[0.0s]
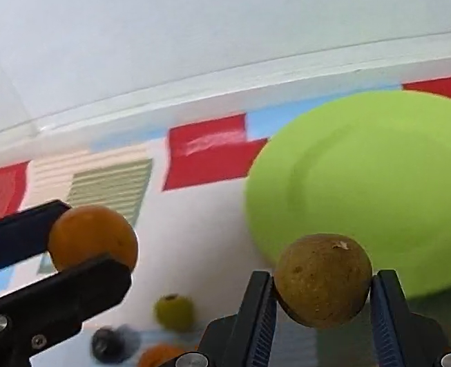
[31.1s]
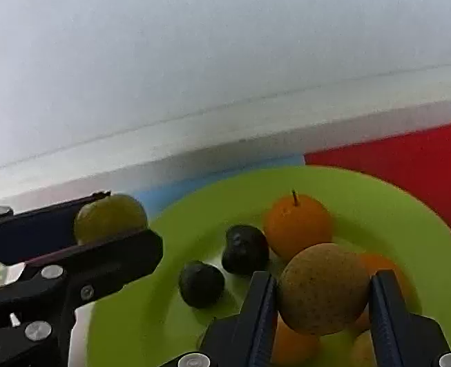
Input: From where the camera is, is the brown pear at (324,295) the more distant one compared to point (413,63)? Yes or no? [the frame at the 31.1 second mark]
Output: no
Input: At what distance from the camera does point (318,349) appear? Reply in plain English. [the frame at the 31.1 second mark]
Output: Relative to the camera, point (318,349) sits at a depth of 20.4 cm.
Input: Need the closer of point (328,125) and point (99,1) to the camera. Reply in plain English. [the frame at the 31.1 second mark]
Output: Of point (328,125) and point (99,1), the one in front from the camera's view is point (99,1).
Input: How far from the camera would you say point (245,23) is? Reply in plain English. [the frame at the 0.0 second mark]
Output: The camera is separated from point (245,23) by 37.9 cm.
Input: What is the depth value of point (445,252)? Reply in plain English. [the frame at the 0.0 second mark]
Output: Point (445,252) is at a depth of 24.9 cm.
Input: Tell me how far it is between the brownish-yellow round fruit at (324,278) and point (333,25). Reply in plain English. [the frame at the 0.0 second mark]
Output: Taking depth into account, the brownish-yellow round fruit at (324,278) and point (333,25) are 31.9 cm apart.
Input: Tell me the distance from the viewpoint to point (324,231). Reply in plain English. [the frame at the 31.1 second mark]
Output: The distance between the lens and point (324,231) is 23.6 cm.
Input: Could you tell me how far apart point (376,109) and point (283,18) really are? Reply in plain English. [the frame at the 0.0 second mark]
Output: The straight-line distance between point (376,109) and point (283,18) is 12.1 cm.
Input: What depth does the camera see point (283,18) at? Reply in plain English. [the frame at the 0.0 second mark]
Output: Along the camera's viewing axis, point (283,18) is 37.0 cm out.
